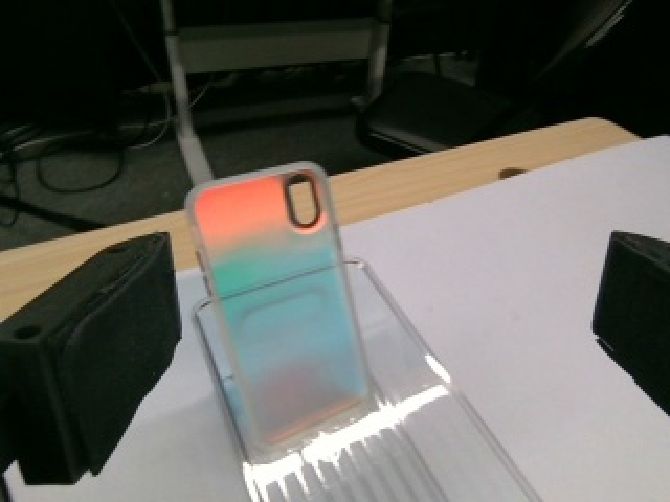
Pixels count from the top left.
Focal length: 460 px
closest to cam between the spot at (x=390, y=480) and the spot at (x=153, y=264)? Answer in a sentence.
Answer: In the depth comparison of the spot at (x=390, y=480) and the spot at (x=153, y=264), the closer one is the spot at (x=153, y=264).
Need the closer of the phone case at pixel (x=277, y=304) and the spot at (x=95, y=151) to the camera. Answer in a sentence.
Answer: Of the phone case at pixel (x=277, y=304) and the spot at (x=95, y=151), the shallower in depth is the phone case at pixel (x=277, y=304).
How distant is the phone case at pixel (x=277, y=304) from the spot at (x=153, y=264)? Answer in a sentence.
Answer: The direct distance between the spot at (x=153, y=264) and the phone case at pixel (x=277, y=304) works out to 6.5 in.
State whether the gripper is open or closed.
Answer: It is open.
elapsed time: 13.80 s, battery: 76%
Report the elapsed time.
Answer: 13.80 s
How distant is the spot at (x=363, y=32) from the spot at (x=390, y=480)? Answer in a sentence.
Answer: The distance of the spot at (x=390, y=480) from the spot at (x=363, y=32) is about 66.9 in.
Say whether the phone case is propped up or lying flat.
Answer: Propped up.
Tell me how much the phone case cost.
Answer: I can't tell what the phone case cost from a photo.
